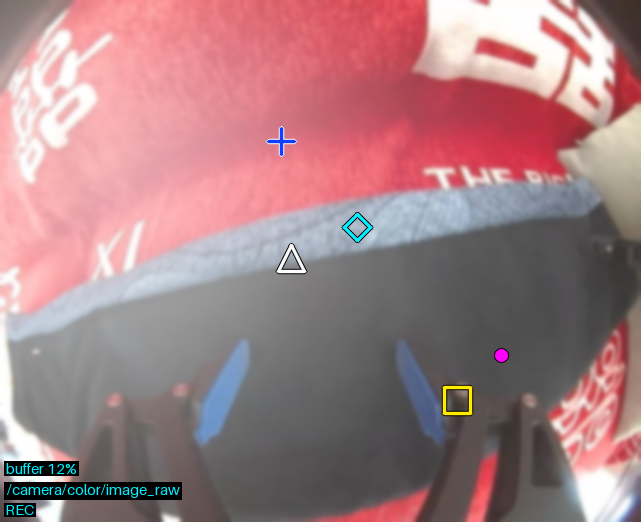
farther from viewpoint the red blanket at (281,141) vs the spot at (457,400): The red blanket at (281,141)
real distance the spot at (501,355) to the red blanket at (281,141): 22.3 centimeters
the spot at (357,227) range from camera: 15.9 centimeters
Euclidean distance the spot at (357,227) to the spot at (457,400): 12.0 centimeters
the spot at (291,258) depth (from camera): 15.5 centimeters
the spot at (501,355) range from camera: 10.8 centimeters
